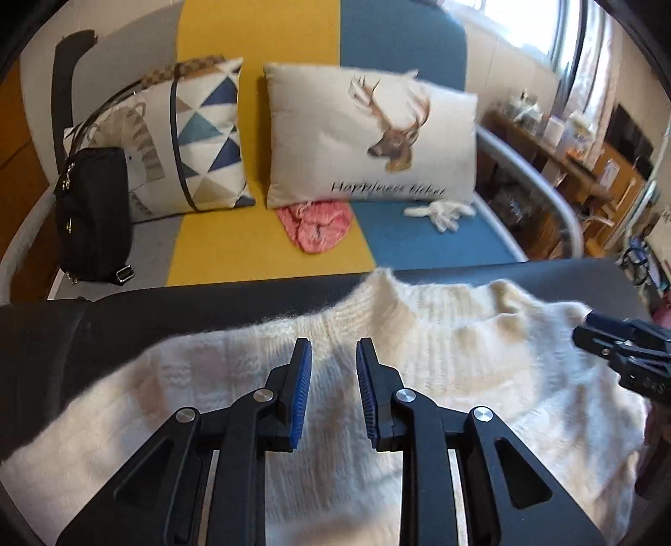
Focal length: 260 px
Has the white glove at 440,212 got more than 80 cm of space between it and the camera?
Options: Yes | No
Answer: No
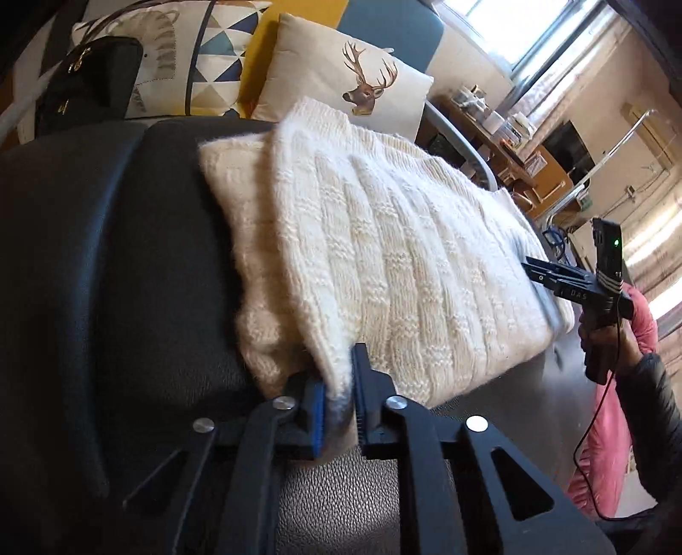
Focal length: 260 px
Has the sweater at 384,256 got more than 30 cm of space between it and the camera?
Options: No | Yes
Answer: No
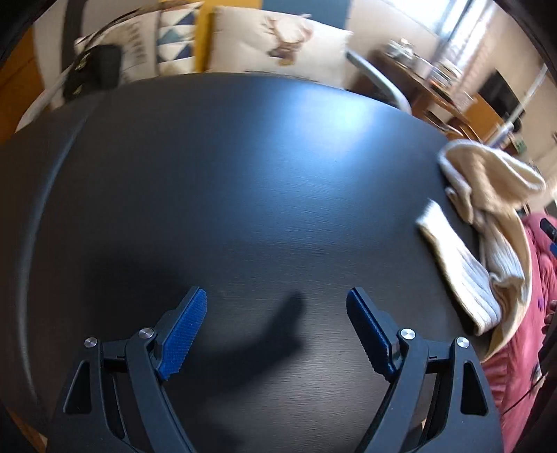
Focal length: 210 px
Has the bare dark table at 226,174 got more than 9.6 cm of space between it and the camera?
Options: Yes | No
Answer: Yes
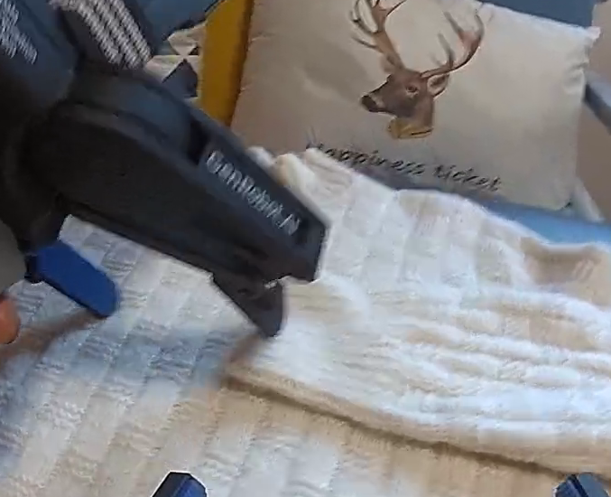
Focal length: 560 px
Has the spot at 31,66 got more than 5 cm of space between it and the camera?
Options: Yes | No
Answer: Yes
